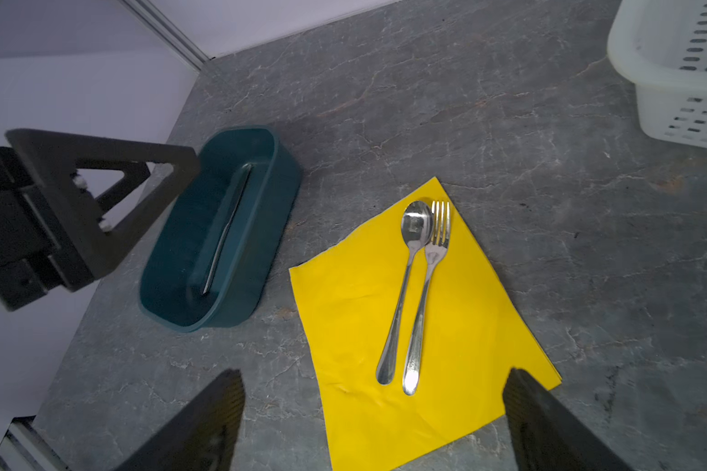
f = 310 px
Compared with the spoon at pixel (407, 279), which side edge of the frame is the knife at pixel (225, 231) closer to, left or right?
left
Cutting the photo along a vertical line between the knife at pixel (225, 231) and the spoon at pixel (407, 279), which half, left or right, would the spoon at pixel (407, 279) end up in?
right
